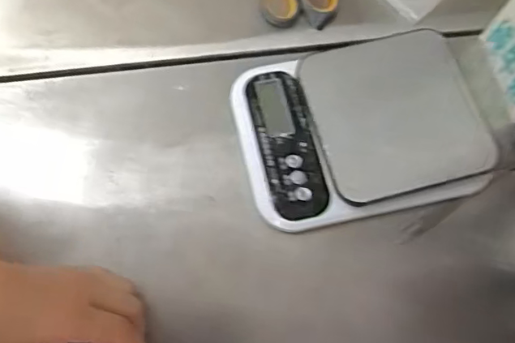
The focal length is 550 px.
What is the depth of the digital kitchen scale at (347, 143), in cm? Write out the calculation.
Edges: (243, 160), (477, 107)
True size ≈ 20.3 cm
Size in the image = √((477 - 243)² + (160 - 107)²) = 240 px
Distance = focal length × true size / size in the image = 550 × 20.3 / 240 = 46.5 cm
